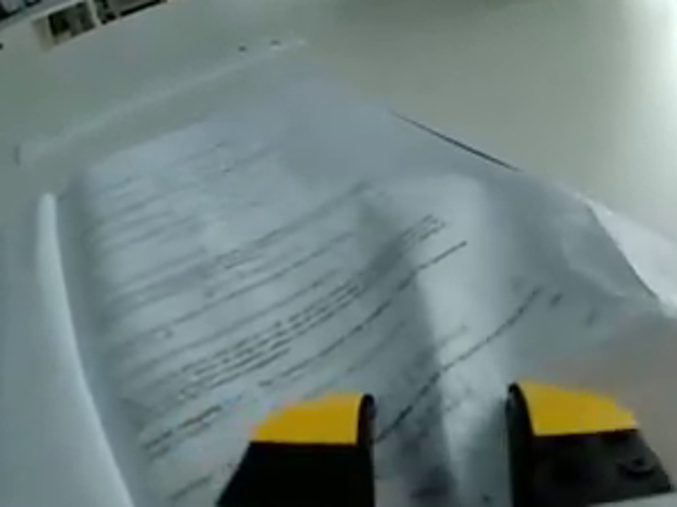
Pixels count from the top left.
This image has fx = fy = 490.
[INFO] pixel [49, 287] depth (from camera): 7.5 in.
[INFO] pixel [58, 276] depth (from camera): 7.7 in.
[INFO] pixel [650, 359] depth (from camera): 4.5 in.
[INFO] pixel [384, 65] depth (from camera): 13.7 in.
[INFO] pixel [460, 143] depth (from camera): 9.5 in.
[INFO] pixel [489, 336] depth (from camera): 5.4 in.
